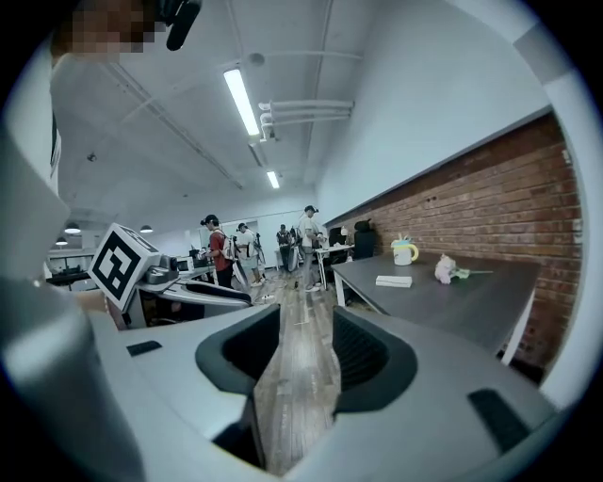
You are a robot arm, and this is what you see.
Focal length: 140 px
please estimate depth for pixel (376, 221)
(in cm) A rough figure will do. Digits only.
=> 194
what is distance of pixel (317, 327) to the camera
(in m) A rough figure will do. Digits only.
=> 1.48
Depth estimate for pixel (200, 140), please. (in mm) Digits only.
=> 2215
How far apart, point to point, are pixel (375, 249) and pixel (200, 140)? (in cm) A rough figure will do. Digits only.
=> 393
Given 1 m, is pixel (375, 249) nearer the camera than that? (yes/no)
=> no
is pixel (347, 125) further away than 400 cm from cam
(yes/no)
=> no
